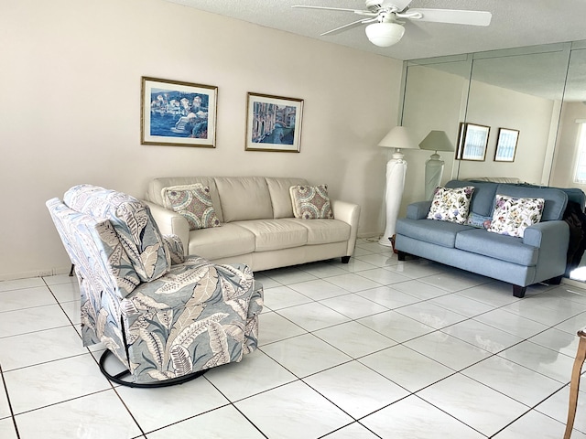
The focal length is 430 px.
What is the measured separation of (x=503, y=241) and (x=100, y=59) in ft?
12.8

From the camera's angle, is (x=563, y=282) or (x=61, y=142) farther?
(x=563, y=282)

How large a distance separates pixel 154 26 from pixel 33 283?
244cm

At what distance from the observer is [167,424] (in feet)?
6.26

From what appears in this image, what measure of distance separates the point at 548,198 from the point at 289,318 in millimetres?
2991

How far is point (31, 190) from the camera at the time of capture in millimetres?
3537

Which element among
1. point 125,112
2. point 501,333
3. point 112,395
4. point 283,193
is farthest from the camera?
point 283,193

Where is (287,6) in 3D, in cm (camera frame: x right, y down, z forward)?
(-5, -188, 384)

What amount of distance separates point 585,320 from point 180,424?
3.26 metres

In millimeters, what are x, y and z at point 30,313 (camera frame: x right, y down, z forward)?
(-1776, 635, 2941)

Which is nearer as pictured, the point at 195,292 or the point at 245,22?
the point at 195,292

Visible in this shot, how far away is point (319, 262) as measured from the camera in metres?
4.75

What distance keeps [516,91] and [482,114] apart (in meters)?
0.42

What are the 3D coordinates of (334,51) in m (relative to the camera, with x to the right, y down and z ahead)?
(0.50, -2.00, 5.16)

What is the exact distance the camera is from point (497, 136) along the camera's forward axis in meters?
5.03

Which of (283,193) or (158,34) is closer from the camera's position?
(158,34)

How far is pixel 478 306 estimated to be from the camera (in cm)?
365

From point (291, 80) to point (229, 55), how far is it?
0.82m

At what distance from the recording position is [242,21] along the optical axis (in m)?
4.36

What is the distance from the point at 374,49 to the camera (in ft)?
17.6

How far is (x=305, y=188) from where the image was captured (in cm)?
467

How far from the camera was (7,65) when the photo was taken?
3311 mm

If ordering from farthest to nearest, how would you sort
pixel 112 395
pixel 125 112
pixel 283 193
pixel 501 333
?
pixel 283 193, pixel 125 112, pixel 501 333, pixel 112 395
